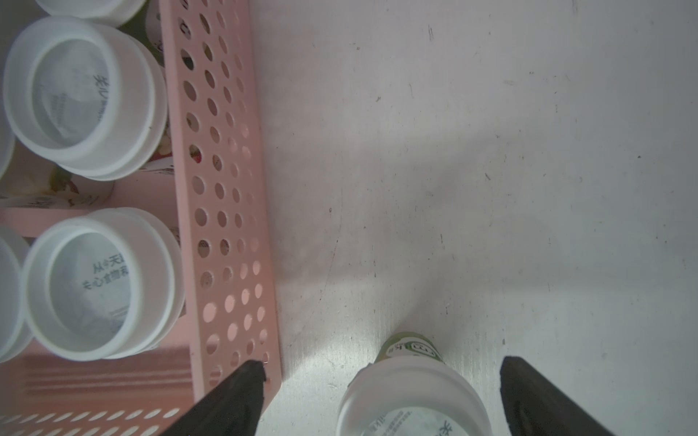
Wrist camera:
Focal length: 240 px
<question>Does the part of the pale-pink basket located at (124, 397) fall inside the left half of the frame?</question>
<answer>yes</answer>
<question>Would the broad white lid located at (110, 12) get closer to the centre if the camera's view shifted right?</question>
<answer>no</answer>
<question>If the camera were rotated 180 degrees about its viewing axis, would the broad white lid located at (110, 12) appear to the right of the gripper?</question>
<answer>yes</answer>
